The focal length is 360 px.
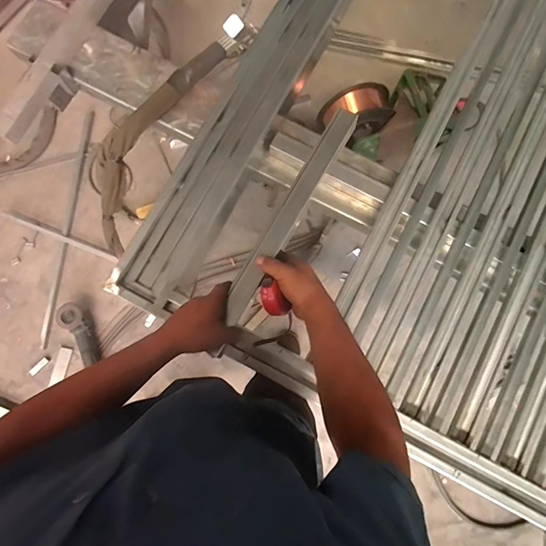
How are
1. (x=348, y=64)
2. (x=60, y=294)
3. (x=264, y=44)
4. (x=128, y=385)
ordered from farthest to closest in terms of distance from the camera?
1. (x=348, y=64)
2. (x=60, y=294)
3. (x=264, y=44)
4. (x=128, y=385)

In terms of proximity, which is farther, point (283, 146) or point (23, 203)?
point (23, 203)

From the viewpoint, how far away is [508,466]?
0.67 metres

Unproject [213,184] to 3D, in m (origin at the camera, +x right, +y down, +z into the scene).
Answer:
(-0.122, -0.183, 0.740)

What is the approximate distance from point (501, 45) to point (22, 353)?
6.221 feet

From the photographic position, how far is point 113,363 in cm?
47.3

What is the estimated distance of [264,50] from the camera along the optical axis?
31.17 inches

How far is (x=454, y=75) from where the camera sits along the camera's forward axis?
2.665 ft

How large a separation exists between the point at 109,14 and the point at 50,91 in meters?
0.35

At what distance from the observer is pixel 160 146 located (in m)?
1.63

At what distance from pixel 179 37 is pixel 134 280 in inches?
59.16

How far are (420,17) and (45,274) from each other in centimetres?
221.2

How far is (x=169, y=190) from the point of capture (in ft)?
2.37

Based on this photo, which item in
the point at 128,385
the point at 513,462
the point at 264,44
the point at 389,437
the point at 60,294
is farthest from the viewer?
the point at 60,294

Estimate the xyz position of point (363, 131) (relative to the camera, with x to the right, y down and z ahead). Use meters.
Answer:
(0.317, -0.498, 1.267)

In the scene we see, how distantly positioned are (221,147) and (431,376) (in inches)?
24.62

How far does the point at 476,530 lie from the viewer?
1350 millimetres

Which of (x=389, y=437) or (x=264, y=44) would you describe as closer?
(x=389, y=437)

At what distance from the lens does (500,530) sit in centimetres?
135.2

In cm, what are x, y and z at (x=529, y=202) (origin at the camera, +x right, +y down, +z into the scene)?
(54.5, -15.0, 76.4)

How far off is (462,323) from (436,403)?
0.17 meters

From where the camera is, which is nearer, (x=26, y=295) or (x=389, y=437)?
(x=389, y=437)

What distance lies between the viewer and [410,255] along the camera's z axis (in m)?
0.73
